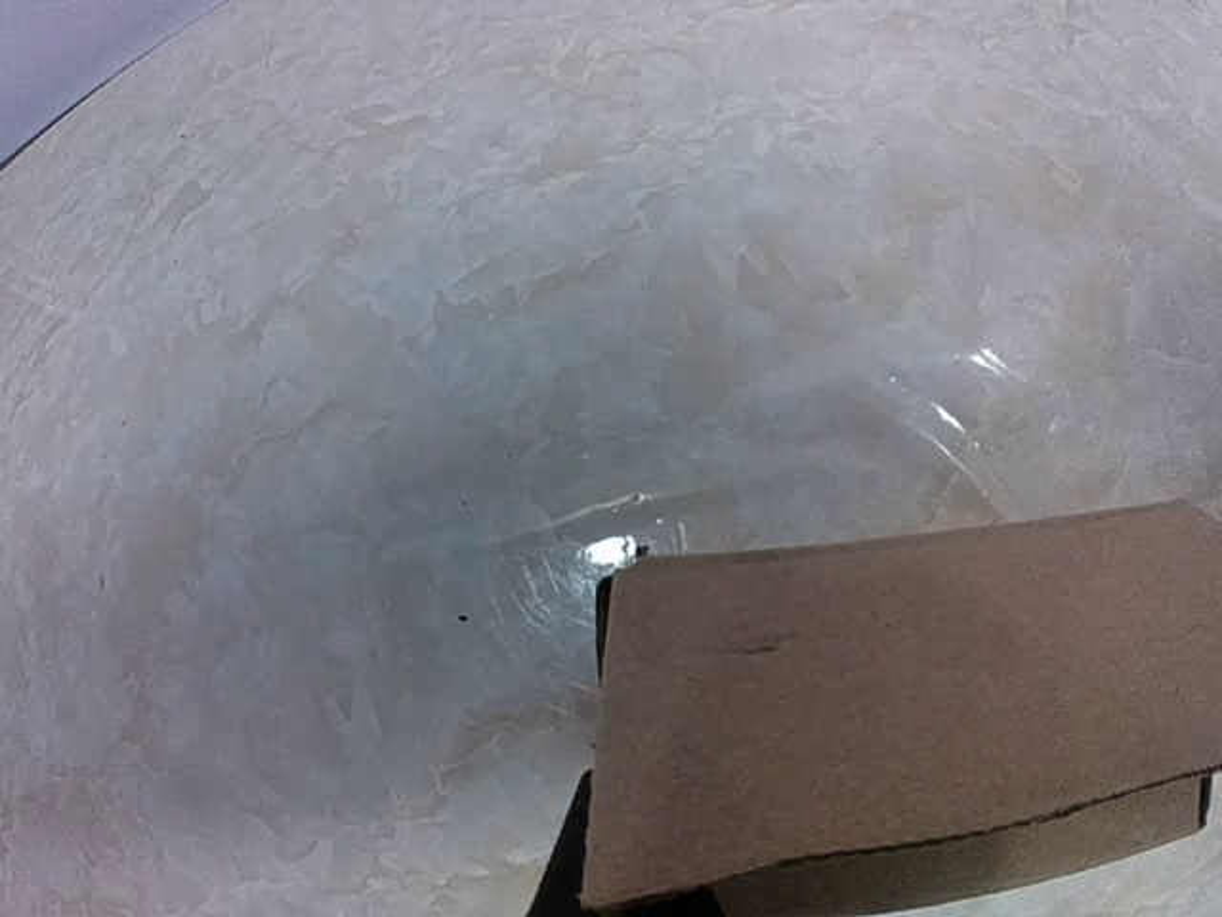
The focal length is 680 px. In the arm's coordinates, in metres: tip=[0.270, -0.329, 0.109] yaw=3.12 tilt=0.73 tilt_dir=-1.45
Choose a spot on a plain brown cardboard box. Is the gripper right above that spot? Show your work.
Plain brown cardboard box: at (846, 705)
Going straight down, the gripper lands at: (663, 715)
Error right in the image ≈ 0.029 m
Error up in the image ≈ 0.016 m
Image right, in the arm's axes = (cos(yaw), sin(yaw)) = (cos(3.12), sin(3.12)) = (-1.000, 0.022)
Image up, in the arm's axes = (-sin(yaw), cos(yaw)) = (-0.022, -1.000)
Move = error right * image right + error up * image up = 0.029 * (-1.000, 0.022) + 0.016 * (-0.022, -1.000) = (-0.029, -0.015) m
New position = tip + move = (0.270, -0.329) + (-0.029, -0.015) = (0.241, -0.344) m
Length of the move = sqrt((-0.029)^2 + (-0.015)^2) = 0.033 m
Lined up (within 0.02 m)? 0.033 >= 0.02, so no
